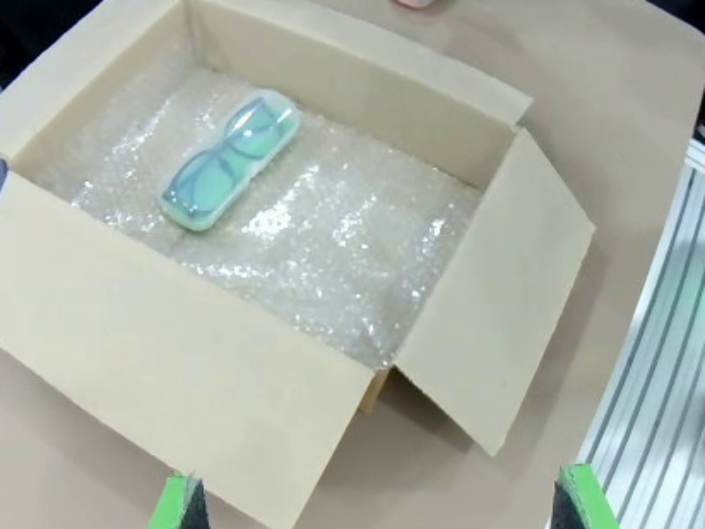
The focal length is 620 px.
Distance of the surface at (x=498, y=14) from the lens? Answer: 73.7 cm
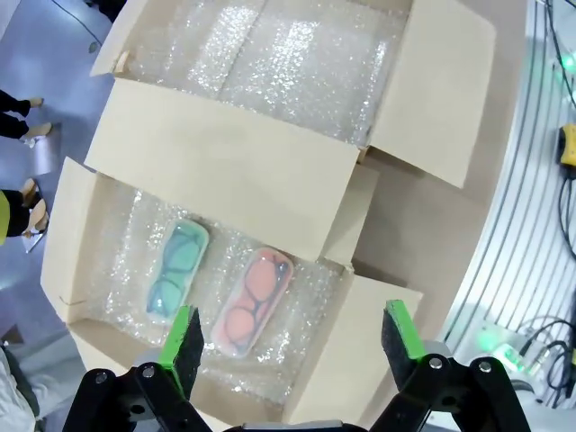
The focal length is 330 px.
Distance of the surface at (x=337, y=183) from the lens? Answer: 34.4 cm
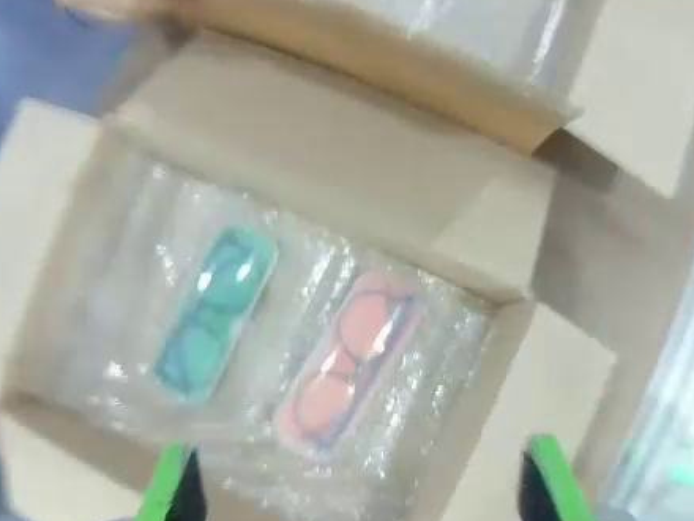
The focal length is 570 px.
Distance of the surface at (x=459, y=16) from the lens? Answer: 50.3 cm
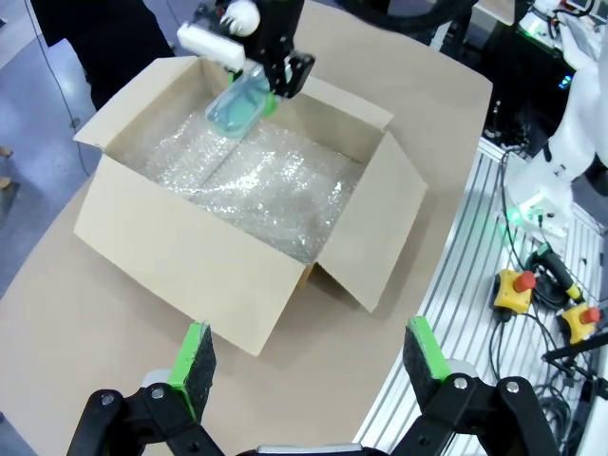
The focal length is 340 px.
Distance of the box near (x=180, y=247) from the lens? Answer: 41.7 cm
